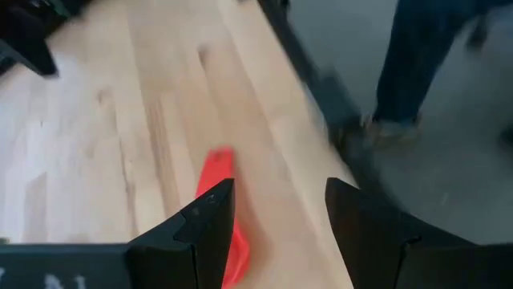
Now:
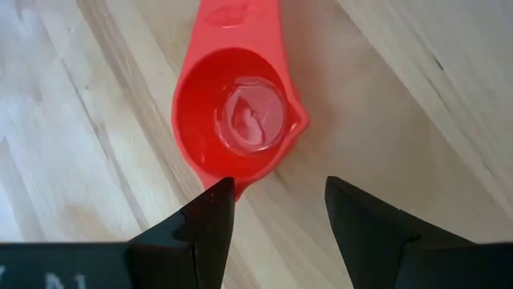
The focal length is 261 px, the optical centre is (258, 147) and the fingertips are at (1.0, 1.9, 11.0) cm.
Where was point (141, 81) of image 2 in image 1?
[171, 170]
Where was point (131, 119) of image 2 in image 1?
[156, 189]
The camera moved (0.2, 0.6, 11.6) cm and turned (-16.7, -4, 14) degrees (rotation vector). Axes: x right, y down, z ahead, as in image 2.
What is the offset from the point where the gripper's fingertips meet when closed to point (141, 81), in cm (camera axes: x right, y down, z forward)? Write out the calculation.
In image 1: (171, 170)
Lens distortion: small
With the camera's turn undone = (171, 170) rotated by (16.7, 4, -14) degrees = (189, 112)
Disparity in x = 189 - 141 = 48 px
Pixels from centre = 189 - 258 = -69 px
Depth = (focal length * move right - pixels from centre * move ahead) / disparity = (261 * 0.2 - (-69) * 11.6) / 48 = (52.2 - (-800.4)) / 48 = 852.6 / 48 = 17.8 cm
Right of the camera = (x - centre x) * depth / focal length = (141 - 258) * 17.8 / 261 = -8.0 cm
Down from the camera = (y - centre y) * depth / focal length = (81 - 147) * 17.8 / 261 = -4.5 cm
From the fingertips = (right, down, depth) - fingertips = (-8.0, -4.5, 17.8) - (1.0, 1.9, 11.0) = (-9.0, -6.4, 6.8) cm
Between the fingers? no
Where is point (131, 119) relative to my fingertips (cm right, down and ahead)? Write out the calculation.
In image 1: (156, 189)
Lens distortion: small
With the camera's turn undone = (156, 189) rotated by (16.7, 4, -14) degrees = (181, 133)
Disparity in x = 181 - 131 = 50 px
Pixels from centre = 181 - 258 = -77 px
Depth = (focal length * move right - pixels from centre * move ahead) / disparity = (261 * 0.2 - (-77) * 11.6) / 50 = (52.2 - (-893.2)) / 50 = 945.4 / 50 = 18.9 cm
Right of the camera = (x - centre x) * depth / focal length = (131 - 258) * 18.9 / 261 = -9.2 cm
Down from the camera = (y - centre y) * depth / focal length = (119 - 147) * 18.9 / 261 = -2.0 cm
From the fingertips = (right, down, depth) - fingertips = (-9.2, -2.0, 18.9) - (1.0, 1.9, 11.0) = (-10.2, -3.9, 7.9) cm
Between the fingers? no
